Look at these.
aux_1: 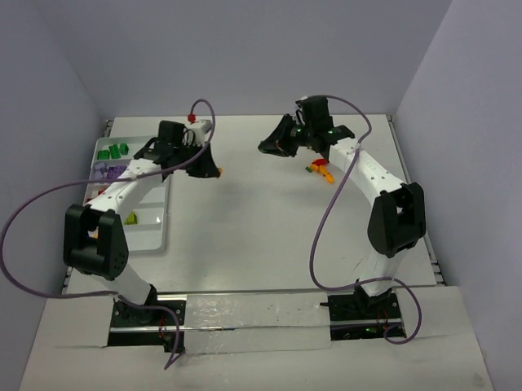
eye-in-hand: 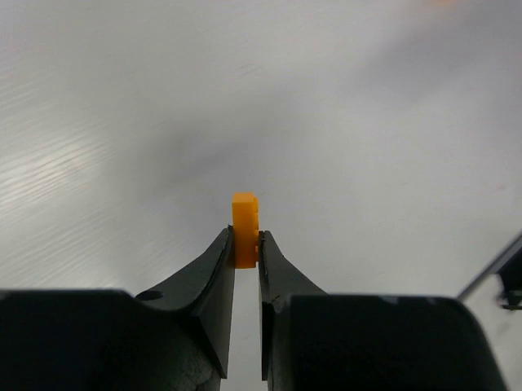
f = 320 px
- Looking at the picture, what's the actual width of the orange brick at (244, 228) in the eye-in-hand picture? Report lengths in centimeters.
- 1 centimetre
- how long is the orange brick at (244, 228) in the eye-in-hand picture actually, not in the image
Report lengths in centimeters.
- 3 centimetres
